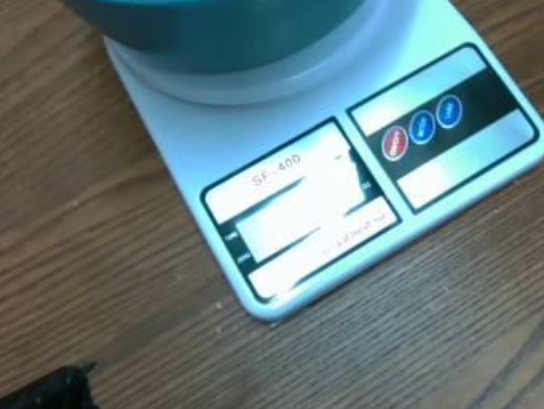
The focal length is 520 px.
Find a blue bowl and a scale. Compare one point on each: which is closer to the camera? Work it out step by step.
Blue bowl: pixel (227, 31), depth ≈ 17.2 cm
Scale: pixel (334, 147), depth ≈ 22.6 cm
Comparison: 17.2 < 22.6
Answer: blue bowl
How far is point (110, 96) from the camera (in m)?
0.265
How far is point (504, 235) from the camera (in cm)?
22.7
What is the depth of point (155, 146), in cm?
25.4
